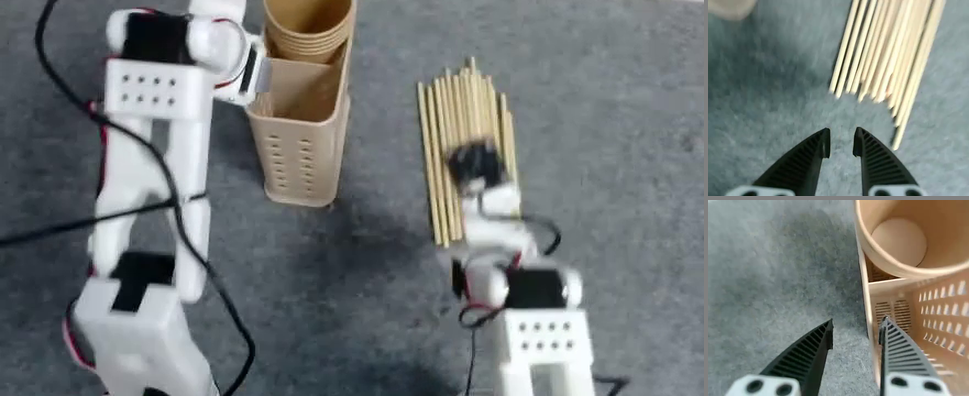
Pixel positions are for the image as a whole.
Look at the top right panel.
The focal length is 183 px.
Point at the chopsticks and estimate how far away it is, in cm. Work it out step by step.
Location: (883, 57)
Endpoints: (839, 49), (922, 76)
Apparent span = √((922 - 839)² + (76 - 49)²) = 87 px
Real span ≈ 8.9 cm
Depth = focal length × real span / apparent span = 183 × 8.9 / 87 = 18.7 cm
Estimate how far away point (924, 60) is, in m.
0.192
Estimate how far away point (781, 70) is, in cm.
17.6
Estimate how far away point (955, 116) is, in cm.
19.5
